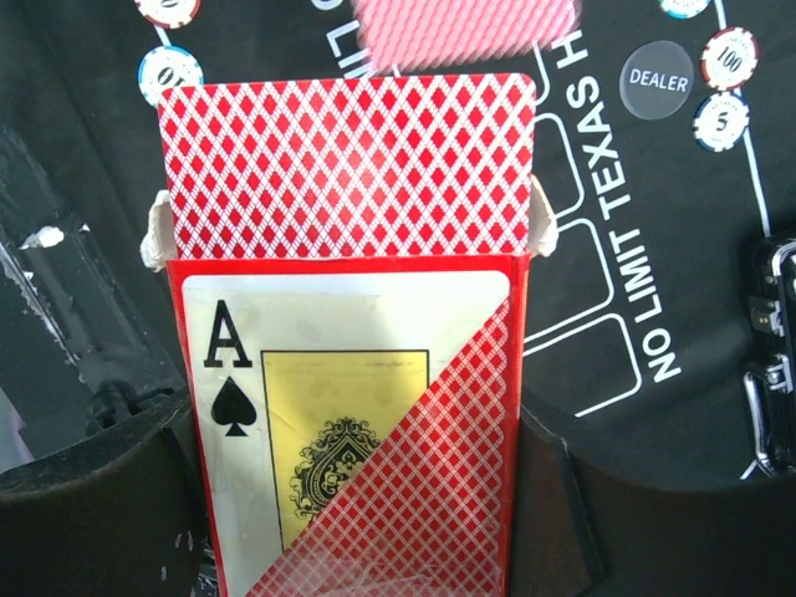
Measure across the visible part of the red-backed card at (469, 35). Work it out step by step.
Physical span ≈ 13.6 cm
Opposite edges: (360, 35), (565, 35)
Apparent span = 565 - 360 = 205 px
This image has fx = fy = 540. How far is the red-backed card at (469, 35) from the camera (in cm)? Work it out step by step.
Depth = focal length · physical span / apparent span = 540 · 13.6 / 205 = 35.8 cm
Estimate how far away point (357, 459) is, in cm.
10.3
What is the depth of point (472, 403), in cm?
9.9
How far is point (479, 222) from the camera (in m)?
0.089
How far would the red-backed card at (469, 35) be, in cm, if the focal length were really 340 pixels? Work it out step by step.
Depth = focal length · physical span / apparent span = 340 · 13.6 / 205 = 22.6 cm
